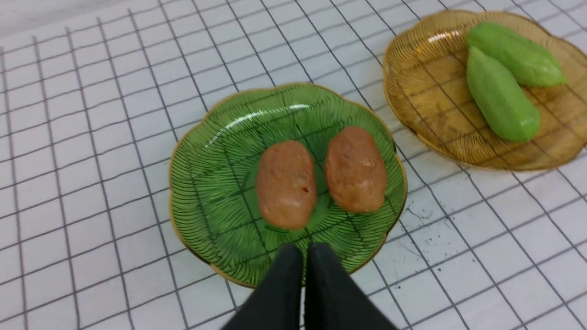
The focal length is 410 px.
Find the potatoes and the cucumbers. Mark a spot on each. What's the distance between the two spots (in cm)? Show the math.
Potatoes: pixel (285, 183), depth: about 39.9 cm
Cucumbers: pixel (501, 96), depth: about 47.0 cm
Gap in the image plane: about 25.9 cm
Depth gap = 47.0 - 39.9 = 7.1 cm
Total distance = sqrt(gap in the image plane^2 + depth gap^2) = sqrt(25.9^2 + 7.1^2) = 26.9 cm
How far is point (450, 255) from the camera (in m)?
0.421
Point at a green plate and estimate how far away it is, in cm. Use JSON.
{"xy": [206, 192], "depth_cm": 46.0}
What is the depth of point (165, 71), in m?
0.568
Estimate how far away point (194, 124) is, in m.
0.518
